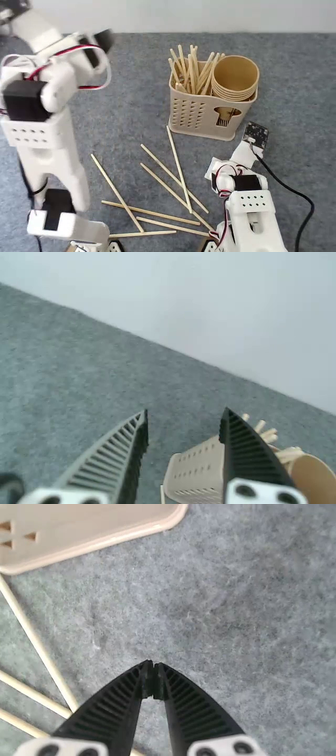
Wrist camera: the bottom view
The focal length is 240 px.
**Question:** Identify the one closer to the camera: point 153,692 or point 154,625.
**Answer:** Between point 154,625 and point 153,692, the nearer to the camera turns out to be point 153,692.

**Question:** Identify the one closer to the camera: the worktop @ 236,598 or point 89,709.
**Answer:** Between point 89,709 and the worktop @ 236,598, the nearer to the camera turns out to be point 89,709.

**Question:** Identify the one closer to the camera: point 194,715 or point 188,654.
**Answer:** Between point 188,654 and point 194,715, the nearer to the camera turns out to be point 194,715.

**Question:** Estimate the distance from the camera to point 100,628. I need it in centimetres. A rough figure will do.
**Answer:** From the lens, point 100,628 is about 16 cm away.

**Question:** what is distance between the worktop @ 236,598 and point 194,715
I need it in centimetres. A rough figure will do.
**Answer:** Taking depth into account, the worktop @ 236,598 and point 194,715 are 7 cm apart.

**Question:** Give me the range from the camera to point 222,643. I need it in centimetres. A rough figure will do.
**Answer:** Point 222,643 appears at a camera distance of 14 cm.

